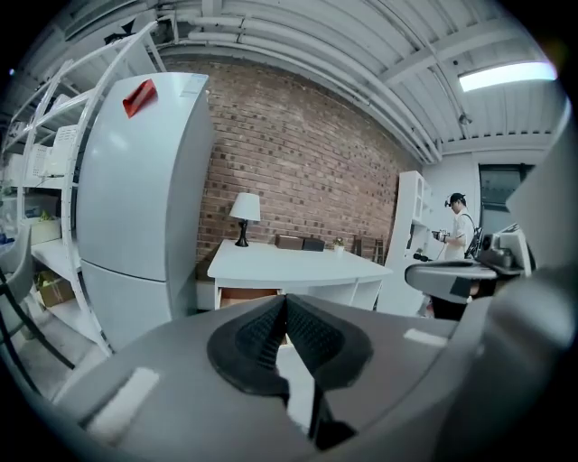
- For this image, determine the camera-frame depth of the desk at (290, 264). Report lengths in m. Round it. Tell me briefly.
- Approximately 0.8 m.
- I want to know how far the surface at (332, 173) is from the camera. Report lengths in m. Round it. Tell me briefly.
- The camera is 1.3 m from the surface at (332, 173).
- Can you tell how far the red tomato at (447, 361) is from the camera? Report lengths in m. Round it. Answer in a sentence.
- I don't see the red tomato anywhere in the frame.
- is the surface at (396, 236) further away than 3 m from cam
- no
